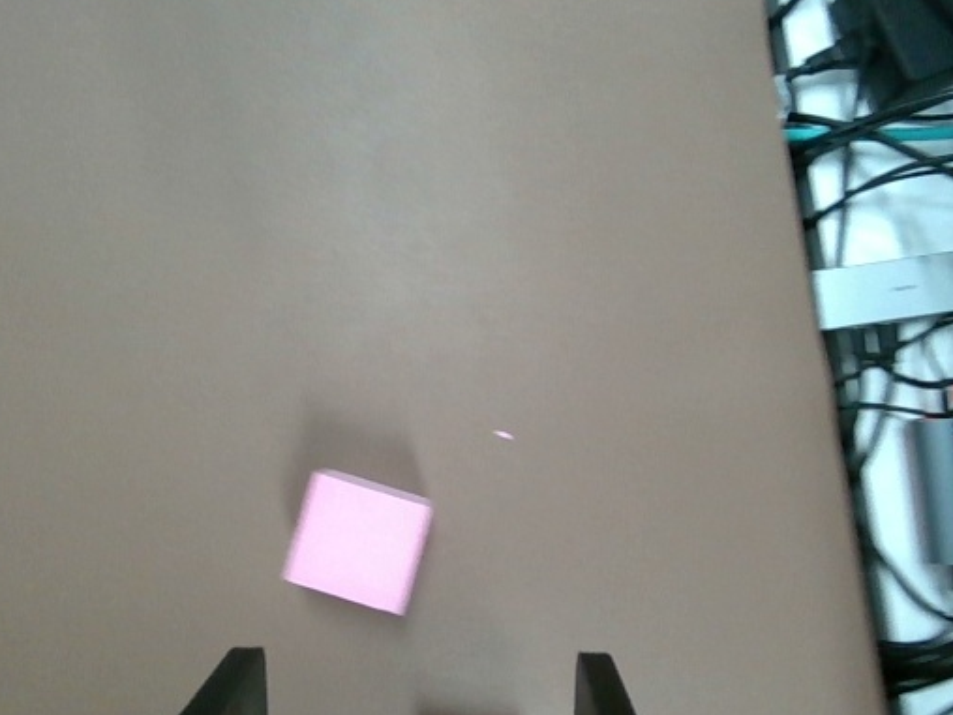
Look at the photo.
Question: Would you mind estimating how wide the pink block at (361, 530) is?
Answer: about 6.6 cm

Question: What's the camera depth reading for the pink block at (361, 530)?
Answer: about 38.4 cm

